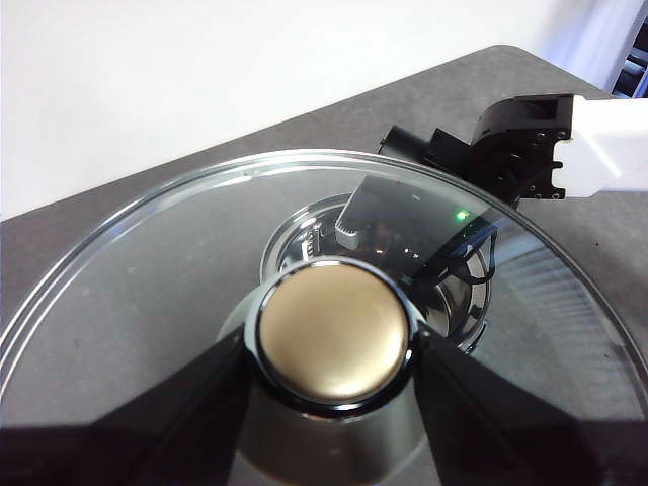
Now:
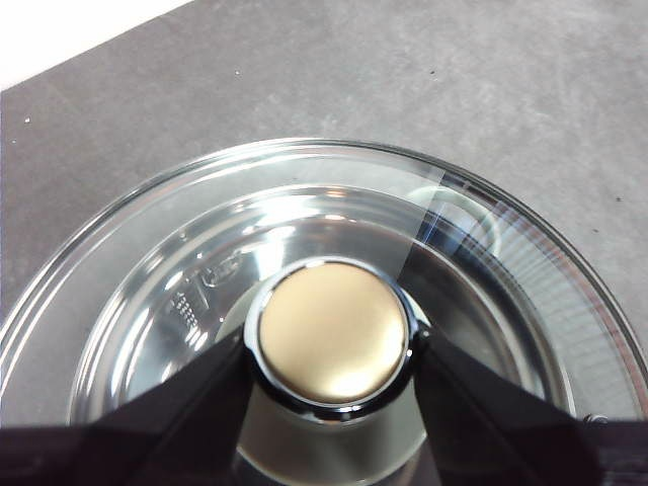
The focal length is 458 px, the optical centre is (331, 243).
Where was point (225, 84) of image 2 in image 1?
hidden
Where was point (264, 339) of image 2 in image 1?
moved
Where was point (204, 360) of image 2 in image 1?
on the gripper
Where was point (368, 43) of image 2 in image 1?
hidden
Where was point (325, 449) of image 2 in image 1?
moved
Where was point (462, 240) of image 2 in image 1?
[442, 204]
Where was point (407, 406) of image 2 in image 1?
moved
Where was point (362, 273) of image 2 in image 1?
moved
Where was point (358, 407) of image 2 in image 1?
moved
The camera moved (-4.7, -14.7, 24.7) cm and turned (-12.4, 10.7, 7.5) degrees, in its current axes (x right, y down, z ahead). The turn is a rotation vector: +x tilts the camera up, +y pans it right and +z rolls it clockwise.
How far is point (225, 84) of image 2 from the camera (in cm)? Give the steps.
Match in image 1: hidden, so can't triangulate
Depth ≈ 51.8 cm
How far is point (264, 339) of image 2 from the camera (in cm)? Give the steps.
Match in image 1: it moved, so can't triangulate
Depth ≈ 10.8 cm
